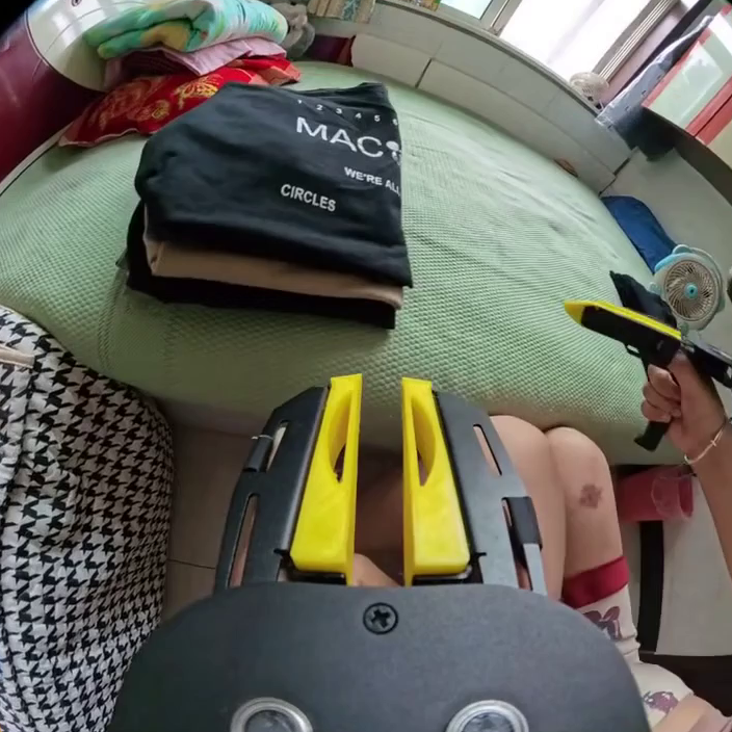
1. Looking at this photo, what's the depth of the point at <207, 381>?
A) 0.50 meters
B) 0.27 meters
B)
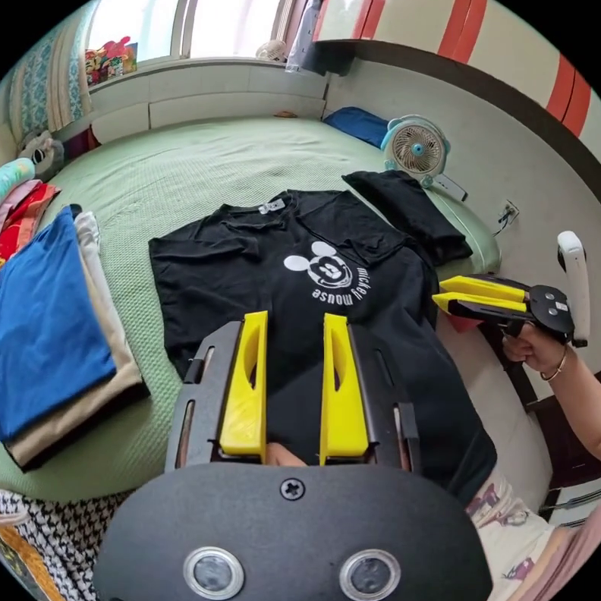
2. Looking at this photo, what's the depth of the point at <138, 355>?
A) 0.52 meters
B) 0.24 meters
B)
